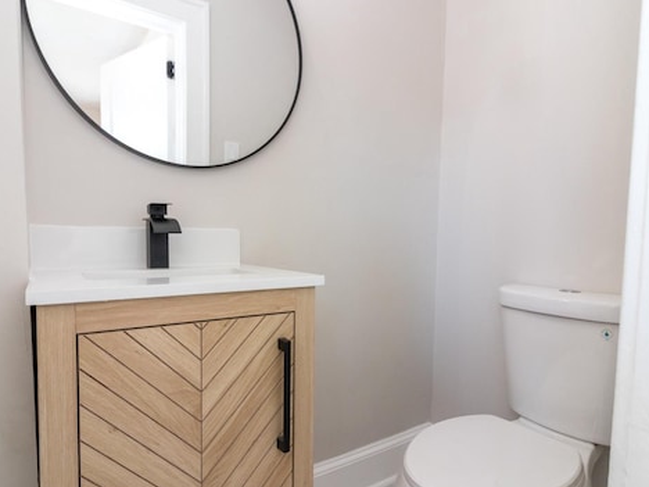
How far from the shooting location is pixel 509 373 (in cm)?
143

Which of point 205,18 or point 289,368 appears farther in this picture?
point 205,18

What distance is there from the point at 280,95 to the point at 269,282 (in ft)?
2.47

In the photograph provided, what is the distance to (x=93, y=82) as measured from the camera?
1.16 metres

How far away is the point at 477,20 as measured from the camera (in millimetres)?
1798

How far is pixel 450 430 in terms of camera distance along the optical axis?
1215 millimetres

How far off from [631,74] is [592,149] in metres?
0.23

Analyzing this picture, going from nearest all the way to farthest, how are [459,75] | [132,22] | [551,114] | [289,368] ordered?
[289,368] → [132,22] → [551,114] → [459,75]

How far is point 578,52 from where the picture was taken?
148 centimetres

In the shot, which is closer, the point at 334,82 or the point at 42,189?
the point at 42,189

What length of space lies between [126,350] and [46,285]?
194 mm

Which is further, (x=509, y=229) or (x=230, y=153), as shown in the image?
(x=509, y=229)

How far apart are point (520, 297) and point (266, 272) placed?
2.62ft

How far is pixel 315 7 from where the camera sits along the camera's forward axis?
1556mm

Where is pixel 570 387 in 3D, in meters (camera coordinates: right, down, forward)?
(0.70, 0.41, 1.26)

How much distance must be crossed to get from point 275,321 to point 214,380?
18 cm

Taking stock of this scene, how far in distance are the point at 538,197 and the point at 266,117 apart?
0.97 meters

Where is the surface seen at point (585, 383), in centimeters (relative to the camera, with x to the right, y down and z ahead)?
(73, 39, 123)

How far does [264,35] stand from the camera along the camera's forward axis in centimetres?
144

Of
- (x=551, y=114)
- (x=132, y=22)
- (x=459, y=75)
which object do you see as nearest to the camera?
(x=132, y=22)

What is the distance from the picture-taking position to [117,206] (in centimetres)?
120

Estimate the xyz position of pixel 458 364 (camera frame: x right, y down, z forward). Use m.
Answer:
(0.56, 0.50, 1.85)

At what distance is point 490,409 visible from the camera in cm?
171
